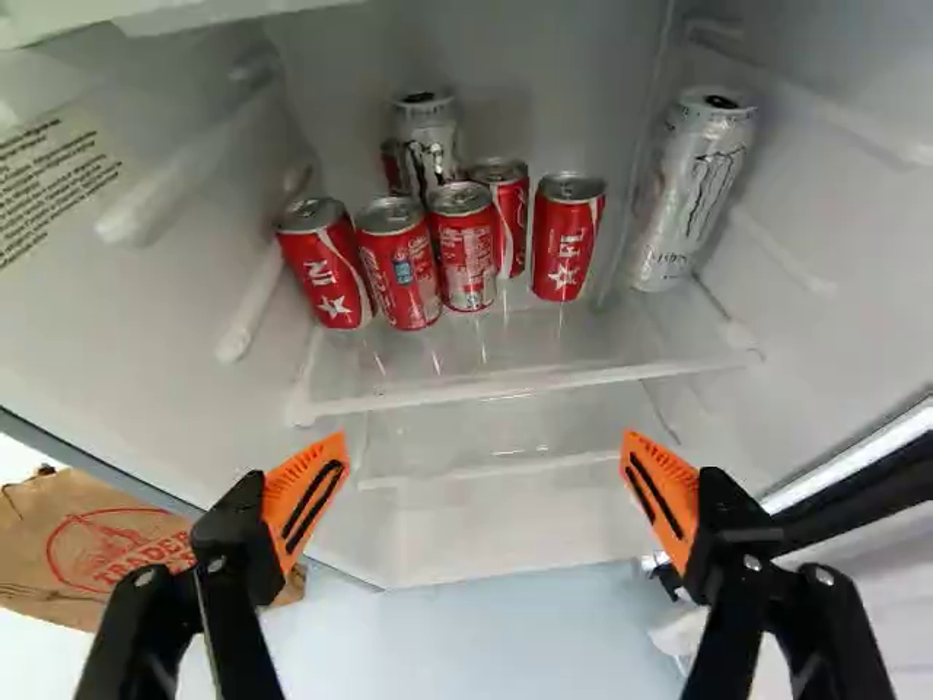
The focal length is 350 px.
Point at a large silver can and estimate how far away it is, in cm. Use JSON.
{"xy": [707, 127], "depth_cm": 23.4}
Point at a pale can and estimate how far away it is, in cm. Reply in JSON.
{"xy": [315, 234], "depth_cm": 25.7}
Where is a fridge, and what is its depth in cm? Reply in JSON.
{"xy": [166, 353], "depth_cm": 17.5}
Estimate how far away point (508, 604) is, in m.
0.49
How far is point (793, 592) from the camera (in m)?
0.10
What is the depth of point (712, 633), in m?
0.09
